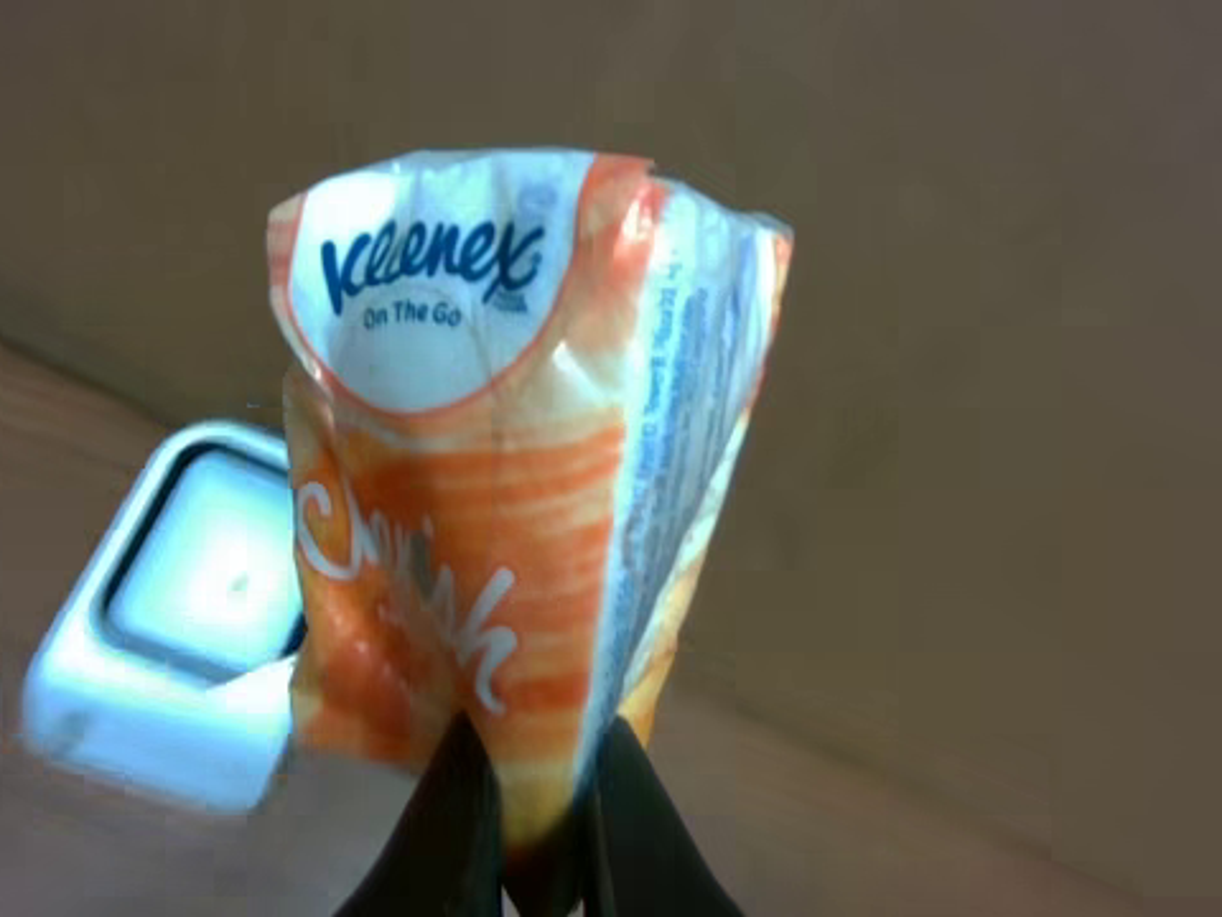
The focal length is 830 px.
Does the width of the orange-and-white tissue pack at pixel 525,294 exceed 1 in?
yep
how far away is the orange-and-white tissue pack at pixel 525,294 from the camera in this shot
7.6 cm
